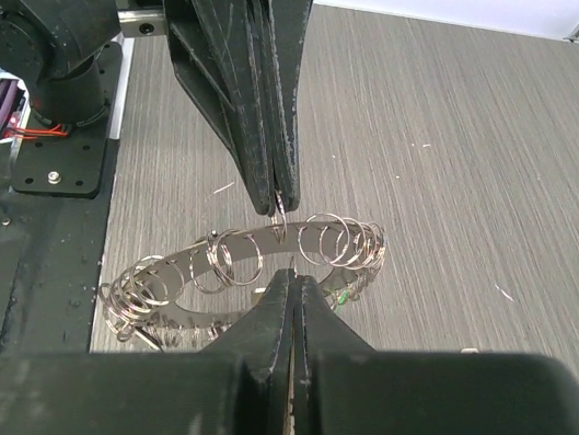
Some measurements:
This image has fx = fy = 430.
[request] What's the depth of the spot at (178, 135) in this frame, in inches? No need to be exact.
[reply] 17 in
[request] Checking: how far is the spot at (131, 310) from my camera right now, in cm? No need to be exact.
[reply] 19 cm
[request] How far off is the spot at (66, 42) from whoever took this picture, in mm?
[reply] 311 mm
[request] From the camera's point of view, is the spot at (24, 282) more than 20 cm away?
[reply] Yes
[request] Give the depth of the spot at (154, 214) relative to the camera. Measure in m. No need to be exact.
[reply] 0.39 m
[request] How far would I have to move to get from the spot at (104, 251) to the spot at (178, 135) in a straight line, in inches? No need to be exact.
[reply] 6 in
